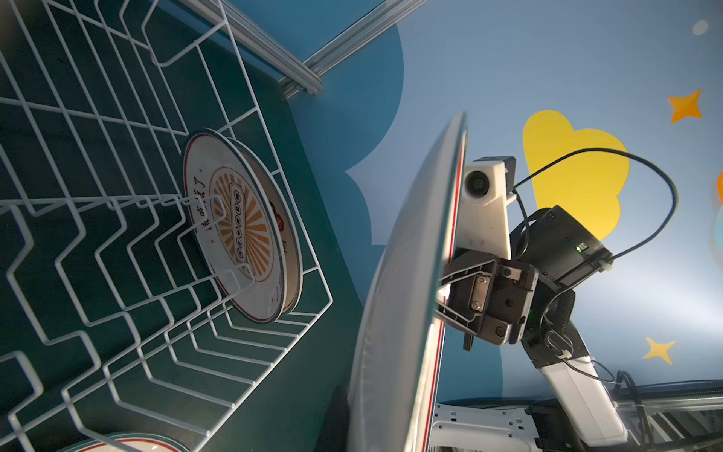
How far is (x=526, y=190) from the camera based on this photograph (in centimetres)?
61.4

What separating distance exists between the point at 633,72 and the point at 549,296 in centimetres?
59.0

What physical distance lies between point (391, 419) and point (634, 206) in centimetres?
80.8

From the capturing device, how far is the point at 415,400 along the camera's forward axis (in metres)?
0.066

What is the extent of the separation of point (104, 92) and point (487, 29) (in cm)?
70.9

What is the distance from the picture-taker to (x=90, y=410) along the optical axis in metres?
0.207

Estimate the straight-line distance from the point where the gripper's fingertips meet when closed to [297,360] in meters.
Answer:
0.393

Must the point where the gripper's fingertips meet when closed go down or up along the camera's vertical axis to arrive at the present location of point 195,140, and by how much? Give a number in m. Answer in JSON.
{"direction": "up", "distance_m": 0.153}

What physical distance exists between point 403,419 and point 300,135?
0.776m

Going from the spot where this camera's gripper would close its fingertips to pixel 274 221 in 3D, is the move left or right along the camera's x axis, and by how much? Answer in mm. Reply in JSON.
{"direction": "left", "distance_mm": 69}

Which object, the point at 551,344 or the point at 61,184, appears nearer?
the point at 61,184

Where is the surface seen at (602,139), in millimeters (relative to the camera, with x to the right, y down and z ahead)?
(543, -228, 559)

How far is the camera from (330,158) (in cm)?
72.8

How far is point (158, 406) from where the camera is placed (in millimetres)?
250

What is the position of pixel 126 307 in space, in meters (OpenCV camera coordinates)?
(-0.223, 0.052, 0.244)

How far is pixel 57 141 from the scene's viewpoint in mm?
227

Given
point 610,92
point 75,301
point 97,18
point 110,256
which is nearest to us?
point 75,301

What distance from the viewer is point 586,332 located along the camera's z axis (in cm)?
63.3

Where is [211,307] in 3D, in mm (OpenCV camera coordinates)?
(-183, 68, 317)

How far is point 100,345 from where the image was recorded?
22.2 cm

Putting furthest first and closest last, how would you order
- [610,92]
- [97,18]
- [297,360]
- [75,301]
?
[610,92] → [297,360] → [97,18] → [75,301]

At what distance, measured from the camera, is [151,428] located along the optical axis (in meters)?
0.241

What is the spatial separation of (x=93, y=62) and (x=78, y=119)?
0.073m

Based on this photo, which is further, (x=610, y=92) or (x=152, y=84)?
(x=610, y=92)

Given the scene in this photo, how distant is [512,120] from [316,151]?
1.656 ft

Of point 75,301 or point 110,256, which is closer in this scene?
point 75,301

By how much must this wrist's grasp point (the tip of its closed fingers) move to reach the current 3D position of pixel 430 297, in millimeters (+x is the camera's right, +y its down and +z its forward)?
(22, -38, -23)
